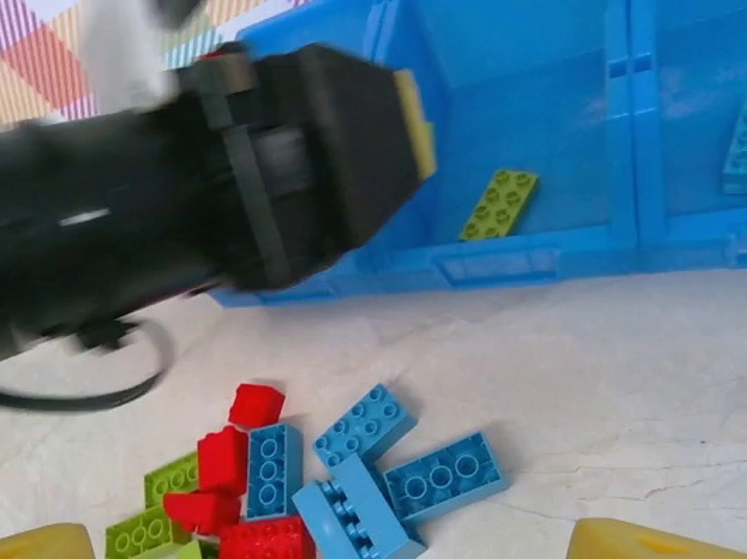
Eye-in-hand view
Operator: If one person said the lime green studded brick seen at column 493, row 218 is left of the red block seen at column 271, row 547 and another said the red block seen at column 271, row 547 is left of the lime green studded brick seen at column 493, row 218, which claim would be wrong, the first claim or the second claim?
Robot: the first claim
Operator: If this photo were cut into a left photo and a right photo, which one, right or left, would the lime green studded brick seen at column 493, row 218 mostly be missing from?
Robot: left
